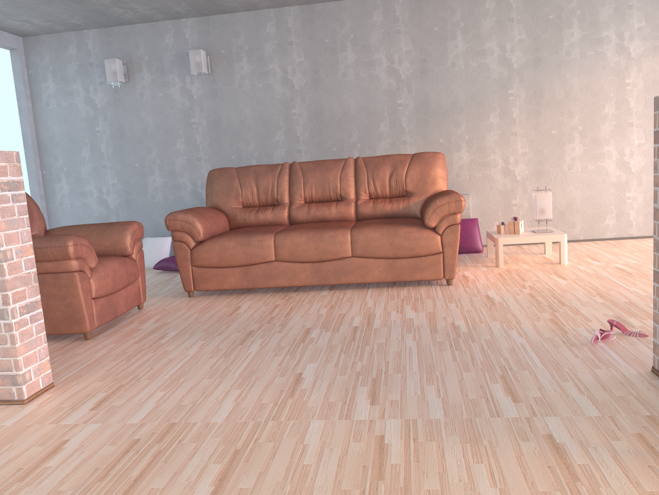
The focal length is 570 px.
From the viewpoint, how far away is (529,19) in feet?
17.4

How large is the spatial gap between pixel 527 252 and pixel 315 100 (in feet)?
8.18

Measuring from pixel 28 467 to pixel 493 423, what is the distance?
5.04ft

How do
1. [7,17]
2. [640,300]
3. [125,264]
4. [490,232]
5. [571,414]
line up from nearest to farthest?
[571,414]
[640,300]
[125,264]
[490,232]
[7,17]

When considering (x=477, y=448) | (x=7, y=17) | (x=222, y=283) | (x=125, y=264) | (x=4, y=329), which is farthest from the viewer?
(x=7, y=17)

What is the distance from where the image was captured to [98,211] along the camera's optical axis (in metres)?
6.13

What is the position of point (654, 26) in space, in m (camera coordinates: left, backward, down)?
(-2.95, -5.19, -2.01)

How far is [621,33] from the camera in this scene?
5.23 metres

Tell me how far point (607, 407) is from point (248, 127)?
4.57 metres

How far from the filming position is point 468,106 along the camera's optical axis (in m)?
5.49

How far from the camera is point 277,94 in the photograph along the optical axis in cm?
571

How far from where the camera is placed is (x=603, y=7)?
5.22m

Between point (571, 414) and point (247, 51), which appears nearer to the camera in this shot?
point (571, 414)

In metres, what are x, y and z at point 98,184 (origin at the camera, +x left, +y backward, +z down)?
(2.47, -6.08, -0.68)

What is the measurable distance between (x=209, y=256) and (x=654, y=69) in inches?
171

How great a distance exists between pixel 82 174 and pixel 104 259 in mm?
2902

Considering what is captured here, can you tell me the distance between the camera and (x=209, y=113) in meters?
5.82

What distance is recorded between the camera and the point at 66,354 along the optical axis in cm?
308

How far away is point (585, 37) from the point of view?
5278 millimetres

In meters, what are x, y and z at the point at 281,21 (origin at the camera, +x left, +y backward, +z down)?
(0.47, -5.60, -2.21)

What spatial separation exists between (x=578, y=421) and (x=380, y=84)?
4288 mm

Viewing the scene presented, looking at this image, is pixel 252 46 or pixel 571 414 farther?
pixel 252 46

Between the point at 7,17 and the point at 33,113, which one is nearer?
the point at 7,17
